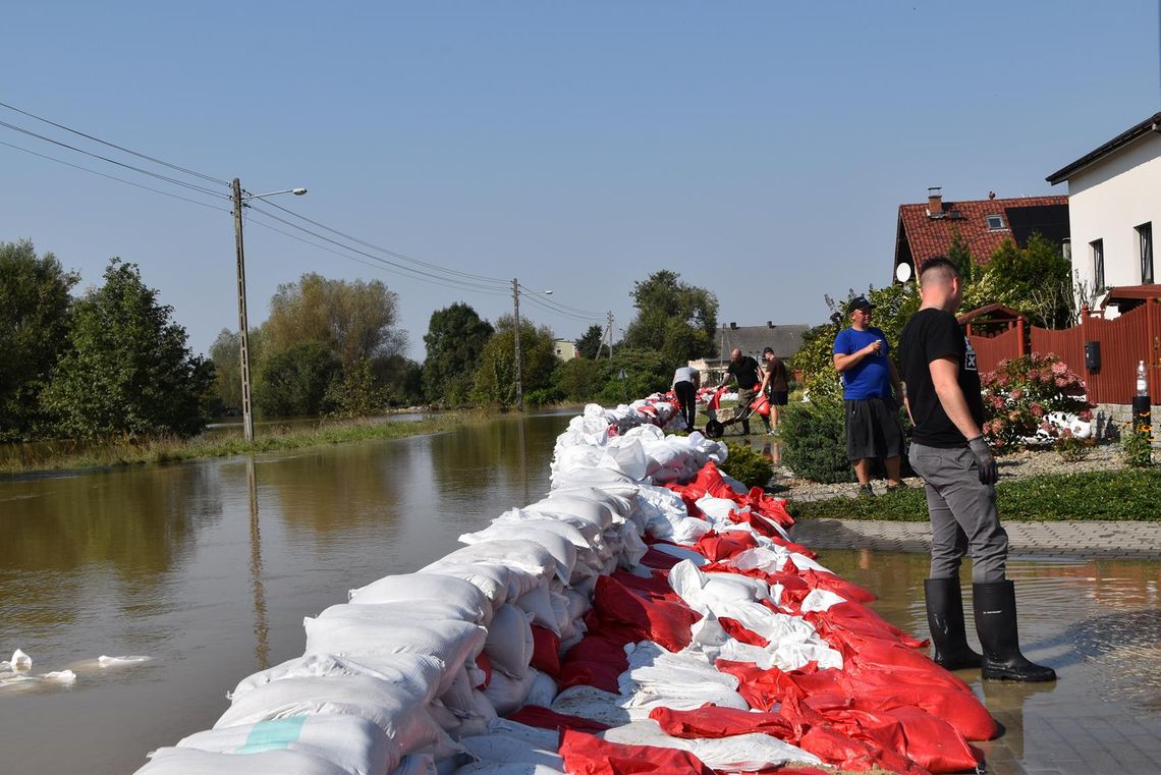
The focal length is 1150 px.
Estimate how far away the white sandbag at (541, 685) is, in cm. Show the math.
Endpoints: (543, 672), (535, 706)
True size ≈ 12.7 cm
Size in pixels = √((543 − 535)² + (706 − 672)²) = 35 px
Distance from the camera = focal length × true size ÷ size in pixels = 1150 × 12.7 ÷ 35 = 417.3 cm
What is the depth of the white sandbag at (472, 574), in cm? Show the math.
Endpoints: (433, 562), (506, 601)
True size ≈ 29.9 cm
Size in pixels = √((506 − 433)² + (601 − 562)²) = 83 px
Distance from the camera = focal length × true size ÷ size in pixels = 1150 × 29.9 ÷ 83 = 414.3 cm
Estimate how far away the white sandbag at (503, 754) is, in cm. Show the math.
Endpoints: (455, 773), (565, 773)
True size ≈ 33.1 cm
Size in pixels = 565 − 455 = 110 px
Distance from the camera = focal length × true size ÷ size in pixels = 1150 × 33.1 ÷ 110 = 346.0 cm
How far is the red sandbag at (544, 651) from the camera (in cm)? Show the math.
Endpoints: (532, 624), (556, 677)
True size ≈ 22.4 cm
Size in pixels = √((556 − 532)² + (677 − 624)²) = 58 px
Distance from the camera = focal length × true size ÷ size in pixels = 1150 × 22.4 ÷ 58 = 444.1 cm
